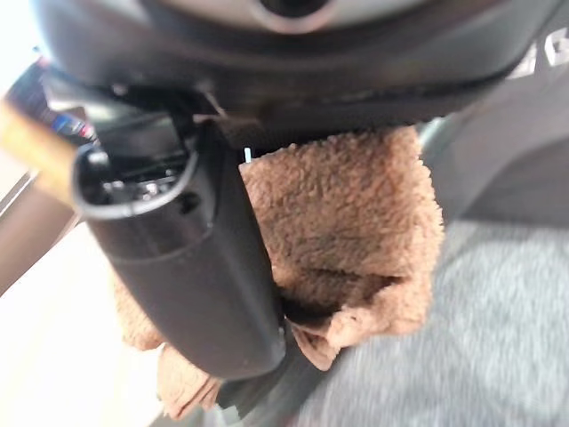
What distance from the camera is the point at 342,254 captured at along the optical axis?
0.236ft

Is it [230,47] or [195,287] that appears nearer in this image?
[230,47]

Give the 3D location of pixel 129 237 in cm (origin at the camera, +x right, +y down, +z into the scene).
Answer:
(-3.2, 0.4, 5.6)

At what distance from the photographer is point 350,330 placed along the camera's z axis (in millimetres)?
71

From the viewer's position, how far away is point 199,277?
0.218ft

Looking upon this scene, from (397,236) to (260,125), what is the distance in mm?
43

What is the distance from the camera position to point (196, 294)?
0.070 meters

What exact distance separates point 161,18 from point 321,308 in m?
0.072

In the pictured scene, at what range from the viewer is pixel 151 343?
111mm

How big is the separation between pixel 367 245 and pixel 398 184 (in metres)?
0.017

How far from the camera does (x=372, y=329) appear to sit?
0.073 metres

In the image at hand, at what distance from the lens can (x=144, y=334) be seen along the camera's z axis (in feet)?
0.352

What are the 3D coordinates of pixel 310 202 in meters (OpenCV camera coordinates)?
(0.007, -0.005, 0.070)

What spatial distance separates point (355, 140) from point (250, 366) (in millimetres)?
74

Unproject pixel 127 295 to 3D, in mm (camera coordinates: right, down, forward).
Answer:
(-59, 28, 102)

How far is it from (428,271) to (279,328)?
0.148 feet

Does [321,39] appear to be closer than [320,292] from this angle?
Yes

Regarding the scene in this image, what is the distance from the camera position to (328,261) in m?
0.075

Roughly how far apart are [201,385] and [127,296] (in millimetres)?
60

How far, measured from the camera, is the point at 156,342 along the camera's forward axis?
111 millimetres
